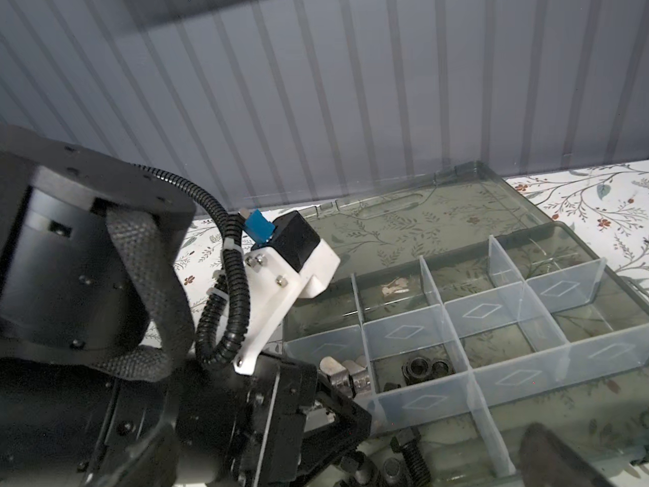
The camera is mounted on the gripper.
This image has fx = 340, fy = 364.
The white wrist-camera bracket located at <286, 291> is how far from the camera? Roughly 205 mm.
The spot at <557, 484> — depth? I'd say 76 mm.
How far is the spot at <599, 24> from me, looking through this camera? Somewhere near 381 mm.
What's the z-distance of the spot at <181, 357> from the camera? 144 mm, roughly.
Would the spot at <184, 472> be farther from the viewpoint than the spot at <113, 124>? no
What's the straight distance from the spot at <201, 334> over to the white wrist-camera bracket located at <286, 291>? Approximately 51 mm.
